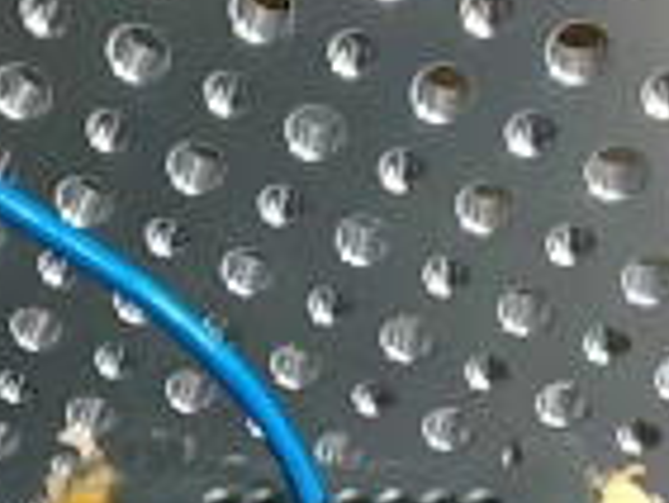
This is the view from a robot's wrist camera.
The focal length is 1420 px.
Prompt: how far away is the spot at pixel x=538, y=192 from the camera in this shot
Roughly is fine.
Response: About 8 inches.

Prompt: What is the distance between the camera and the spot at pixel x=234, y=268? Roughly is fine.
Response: About 9 inches.

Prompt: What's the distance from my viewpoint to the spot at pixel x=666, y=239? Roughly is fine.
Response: About 9 inches.

